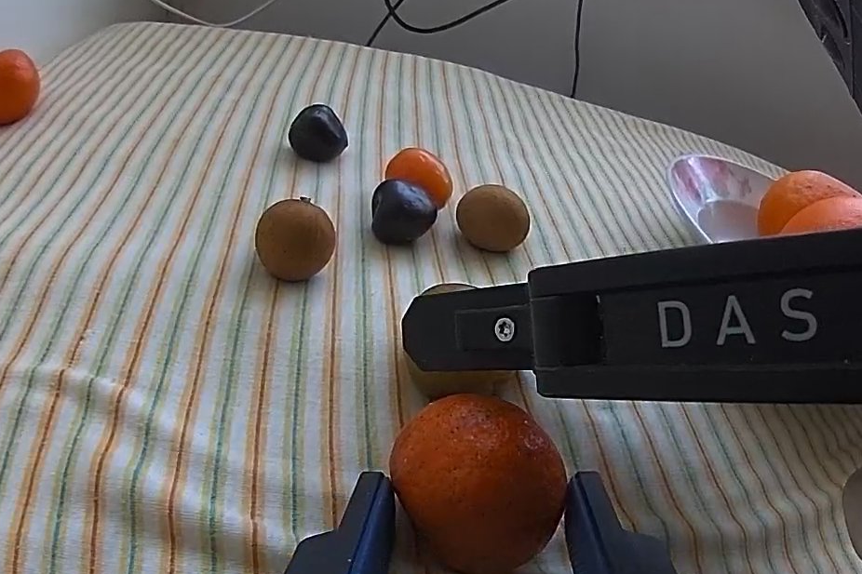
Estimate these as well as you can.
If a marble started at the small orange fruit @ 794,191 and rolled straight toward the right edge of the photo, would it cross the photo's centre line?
no
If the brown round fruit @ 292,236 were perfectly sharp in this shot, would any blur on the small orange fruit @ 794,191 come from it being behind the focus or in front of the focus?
behind the focus
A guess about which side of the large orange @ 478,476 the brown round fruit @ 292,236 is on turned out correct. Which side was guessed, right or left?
left
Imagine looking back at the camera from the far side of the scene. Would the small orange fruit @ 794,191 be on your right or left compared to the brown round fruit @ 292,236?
left
